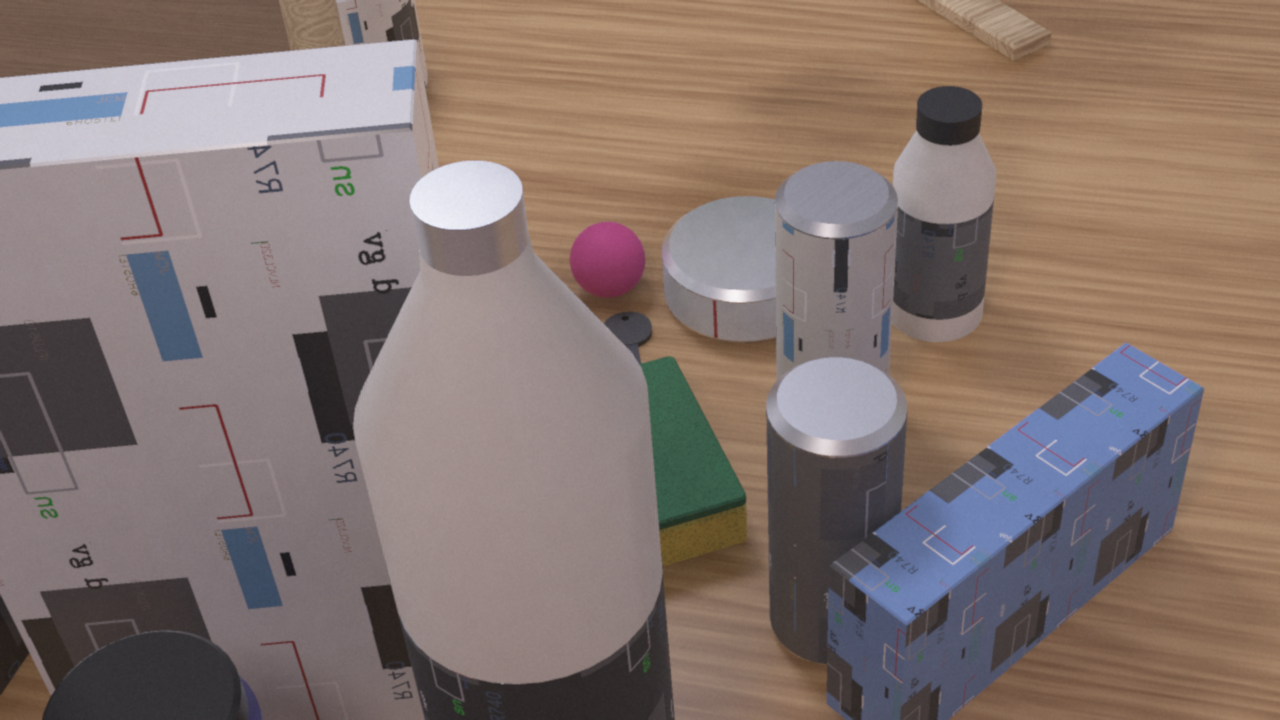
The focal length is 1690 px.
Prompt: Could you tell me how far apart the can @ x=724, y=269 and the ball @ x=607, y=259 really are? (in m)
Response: 0.062 m

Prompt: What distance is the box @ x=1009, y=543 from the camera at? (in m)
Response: 0.639 m

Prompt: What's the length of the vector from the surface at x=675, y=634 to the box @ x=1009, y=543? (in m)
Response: 0.160 m

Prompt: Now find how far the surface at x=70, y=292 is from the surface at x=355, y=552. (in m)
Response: 0.150 m

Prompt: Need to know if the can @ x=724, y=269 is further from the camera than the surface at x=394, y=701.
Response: yes

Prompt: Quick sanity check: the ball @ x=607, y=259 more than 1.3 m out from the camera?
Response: no

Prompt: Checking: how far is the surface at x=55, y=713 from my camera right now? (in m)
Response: 0.542 m

